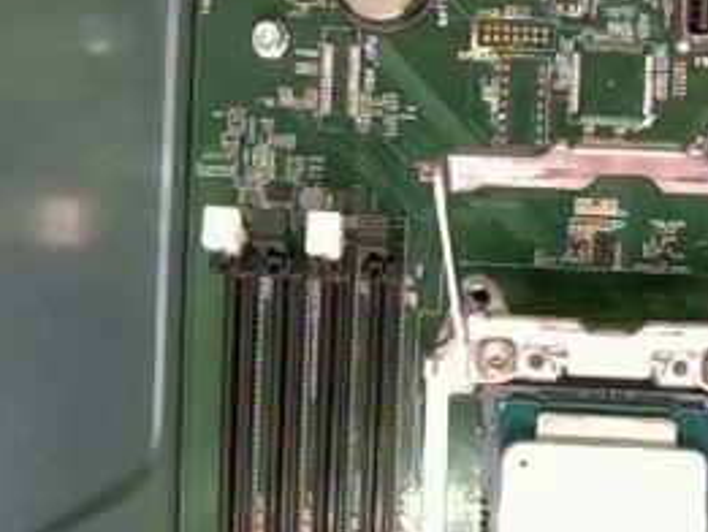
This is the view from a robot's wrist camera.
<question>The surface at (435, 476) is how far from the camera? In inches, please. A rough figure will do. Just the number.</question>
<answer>9</answer>
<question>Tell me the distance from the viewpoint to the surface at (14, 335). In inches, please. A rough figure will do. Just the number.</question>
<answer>7</answer>
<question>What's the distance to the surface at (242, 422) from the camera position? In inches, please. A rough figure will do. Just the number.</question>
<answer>9</answer>
